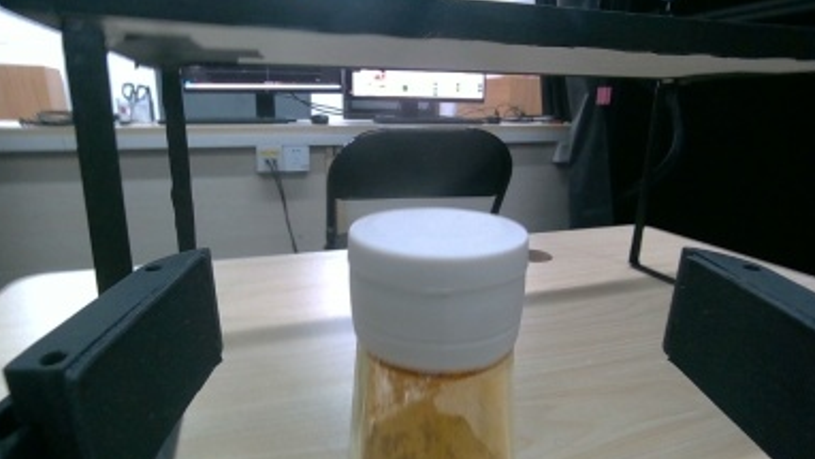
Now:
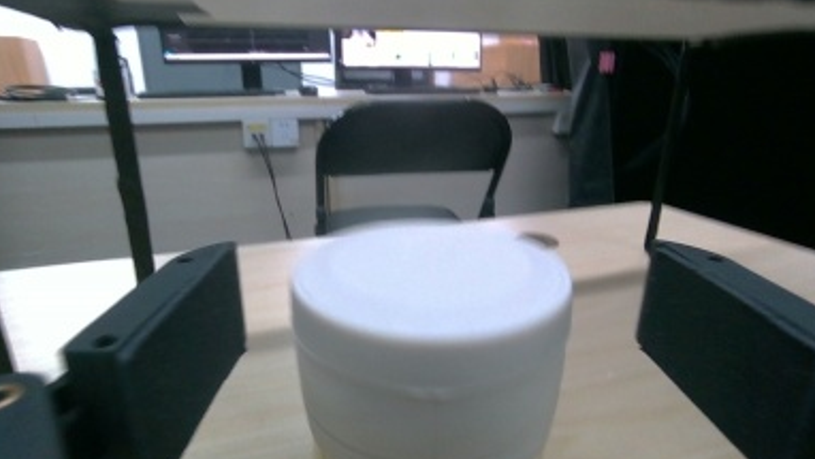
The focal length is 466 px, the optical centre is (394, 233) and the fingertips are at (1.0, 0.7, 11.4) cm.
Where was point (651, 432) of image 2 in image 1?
[620, 403]
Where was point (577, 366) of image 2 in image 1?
[561, 355]
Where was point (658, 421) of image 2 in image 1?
[626, 396]
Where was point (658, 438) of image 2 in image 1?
[625, 408]
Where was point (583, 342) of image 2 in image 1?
[567, 337]
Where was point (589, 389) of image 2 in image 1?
[570, 372]
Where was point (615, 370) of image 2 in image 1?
[594, 358]
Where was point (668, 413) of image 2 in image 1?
[636, 390]
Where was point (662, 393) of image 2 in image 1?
[634, 376]
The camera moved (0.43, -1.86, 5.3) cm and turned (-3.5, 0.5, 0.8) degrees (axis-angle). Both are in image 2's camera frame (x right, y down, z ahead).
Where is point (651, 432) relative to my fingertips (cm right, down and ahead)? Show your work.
Same point in image 1: (620, 403)
Lens distortion: small
Corrected for the turn = (620, 403) rotated by (3.5, -0.5, -0.8) degrees = (613, 368)
Disparity in y = 368 - 432 = -64 px
Pixels from centre = 368 - 233 = 135 px
Depth = (focal length * move down - pixels from centre * move ahead) / disparity = (466 * (-1.86) - 135 * 5.3) / (-64) = (-866.76 - 715.5) / (-64) = -1582.26 / (-64) = 24.7 cm
Right of the camera ~ 13.8 cm
Down from the camera ~ 10.7 cm
Offset = (right, down, depth) - fingertips = (13.8, 10.7, 24.7) - (1.0, 0.7, 11.4) = (12.8, 10.0, 13.3) cm
Between the fingers? no
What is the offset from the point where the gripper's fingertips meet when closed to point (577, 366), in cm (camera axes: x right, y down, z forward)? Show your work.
Same point in image 1: (561, 355)
Lens distortion: small
Corrected for the turn = (561, 355) rotated by (3.5, -0.5, -0.8) degrees = (556, 322)
Disparity in y = 322 - 366 = -44 px
Pixels from centre = 322 - 233 = 89 px
Depth = (focal length * move down - pixels from centre * move ahead) / disparity = (466 * (-1.86) - 89 * 5.3) / (-44) = (-866.76 - 471.7) / (-44) = -1338.46 / (-44) = 30.4 cm
Right of the camera = (x - centre x) * depth / focal length = (577 - 394) * 30.4 / 466 = 11.9 cm
Down from the camera = (y - centre y) * depth / focal length = (366 - 233) * 30.4 / 466 = 8.7 cm
Offset = (right, down, depth) - fingertips = (11.9, 8.7, 30.4) - (1.0, 0.7, 11.4) = (10.9, 8.0, 19.0) cm
Between the fingers? no
